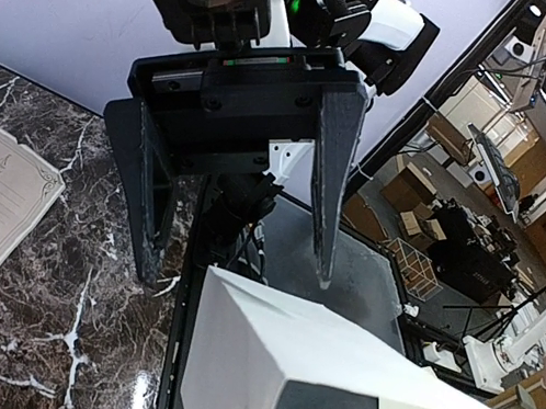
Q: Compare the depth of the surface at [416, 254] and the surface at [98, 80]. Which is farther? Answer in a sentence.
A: The farther one is the surface at [416, 254].
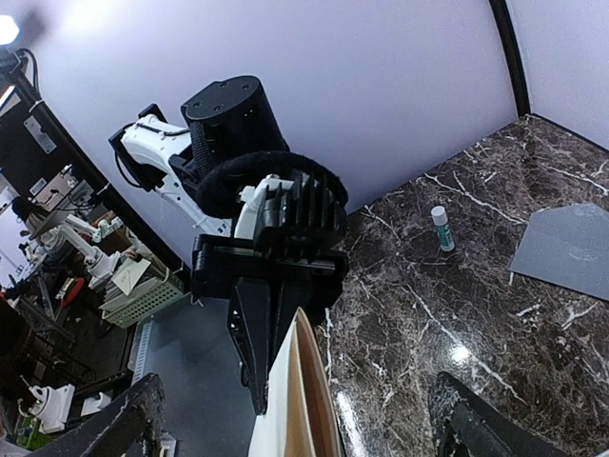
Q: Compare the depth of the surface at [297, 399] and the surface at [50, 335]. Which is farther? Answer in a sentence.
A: The farther one is the surface at [50, 335].
